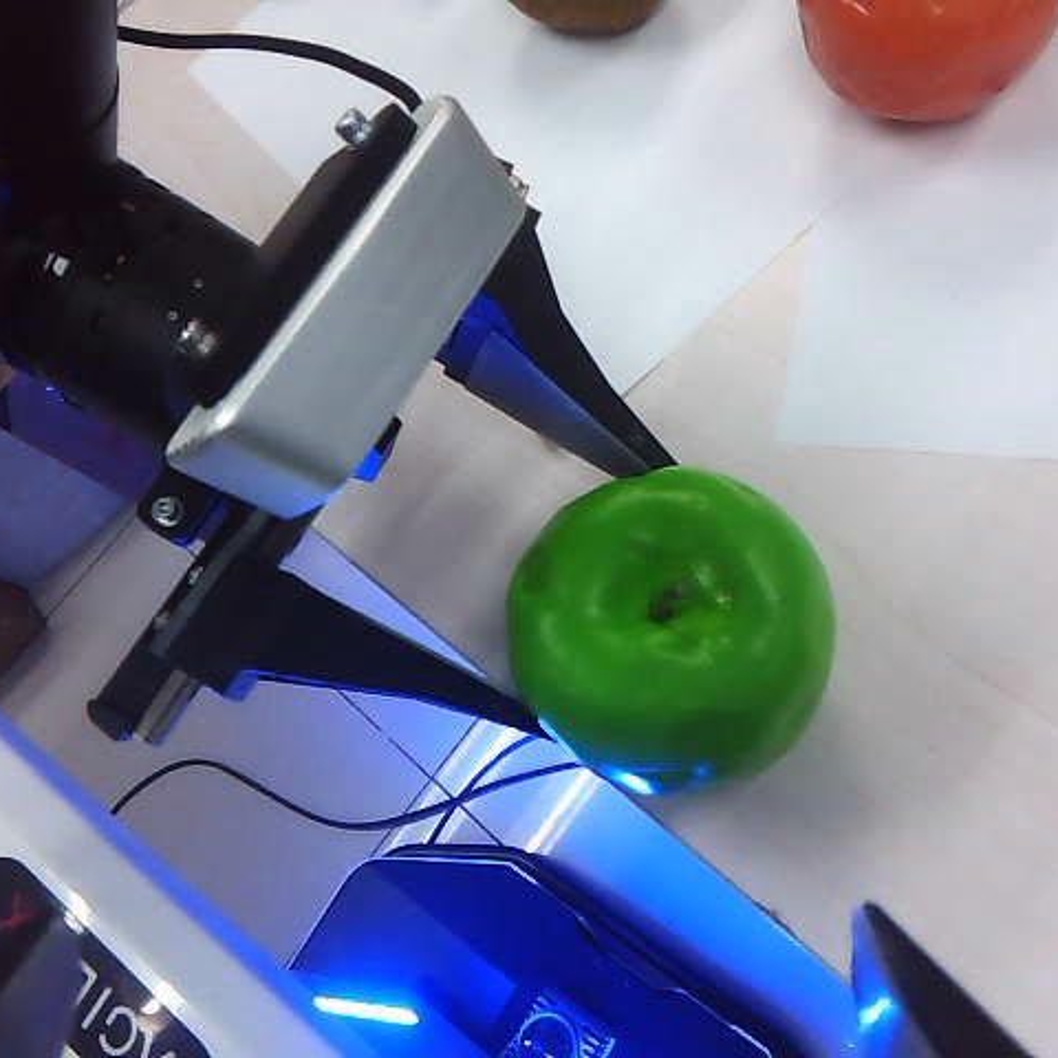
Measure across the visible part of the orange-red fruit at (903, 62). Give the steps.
Actual size ≈ 6.3 cm
Edges: (812, 62), (1032, 62)
Size in the image = 1032 − 812 = 220 px
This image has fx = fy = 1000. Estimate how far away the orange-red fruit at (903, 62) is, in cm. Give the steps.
Distance = focal length × actual size / size in the image = 1000 × 6.3 / 220 = 28.6 cm
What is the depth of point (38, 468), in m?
1.245
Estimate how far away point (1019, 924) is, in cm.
23.7
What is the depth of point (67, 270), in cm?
21.7
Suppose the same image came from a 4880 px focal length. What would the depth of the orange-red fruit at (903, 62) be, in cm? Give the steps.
Distance = focal length × actual size / size in the image = 4880 × 6.3 / 220 = 139.7 cm
